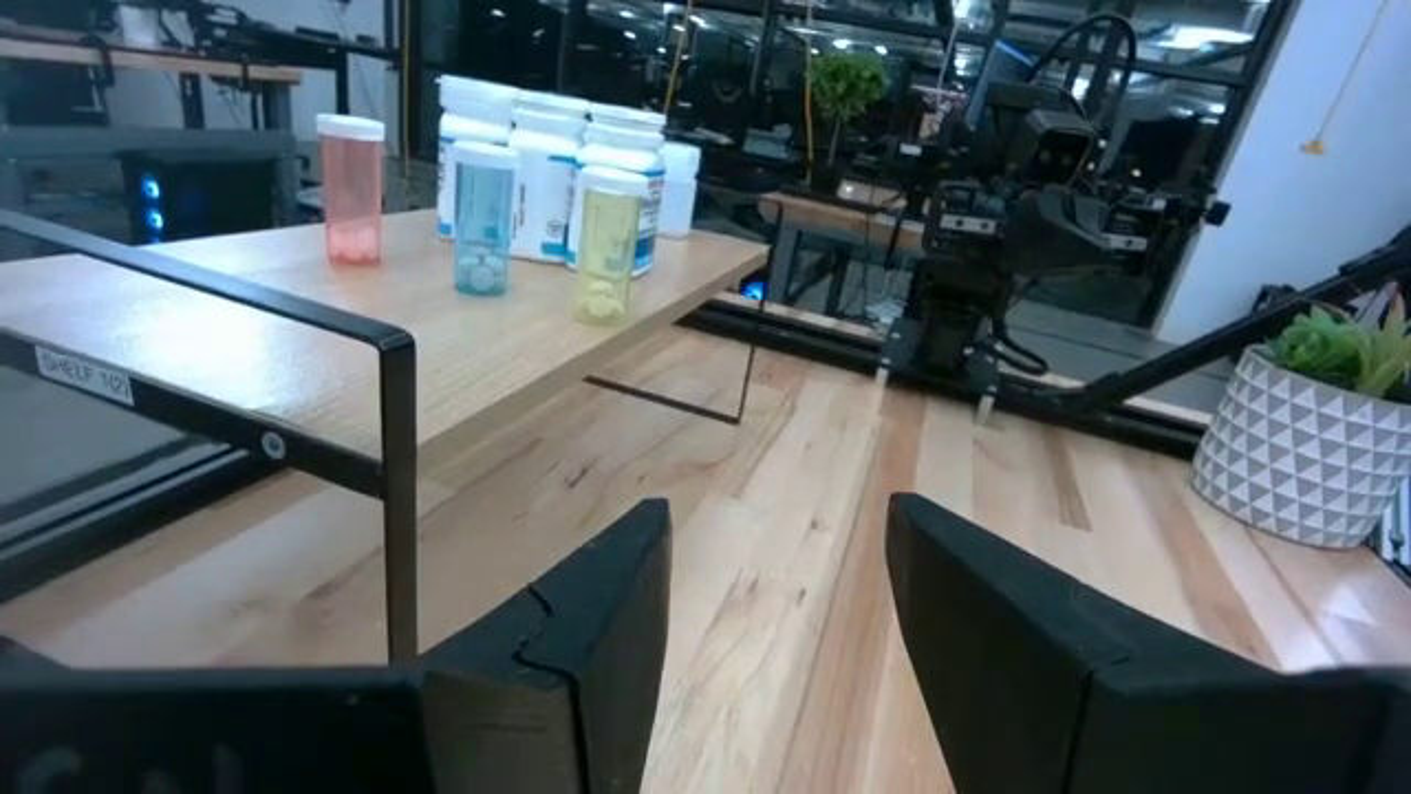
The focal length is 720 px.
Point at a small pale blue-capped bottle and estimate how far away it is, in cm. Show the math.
Pixel: (488, 162)
Opposite edges: (485, 144), (485, 294)
Size in the image = 294 - 144 = 150 px
Physical size ≈ 6.3 cm
Depth = focal length · physical size / size in the image = 720 · 6.3 / 150 = 30.2 cm
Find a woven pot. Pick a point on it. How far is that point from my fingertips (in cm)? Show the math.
Where the fingertips would meet: at (778, 530), depth ≈ 11.0 cm
Woven pot: at (1306, 444), depth ≈ 54.3 cm
Forward = object depth - fingertip depth = 54.3 - 11.0 = 43.3 cm
Right of the fingertips ≈ 44.7 cm
Down from the fingertips ≈ 1.1 cm
Straight-line distance = √(forward² + right² + down²) = √(43.3² + 44.7² + 1.1²) = 62.2 cm
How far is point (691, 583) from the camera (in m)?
0.394
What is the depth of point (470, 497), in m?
0.435
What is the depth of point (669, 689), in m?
0.322
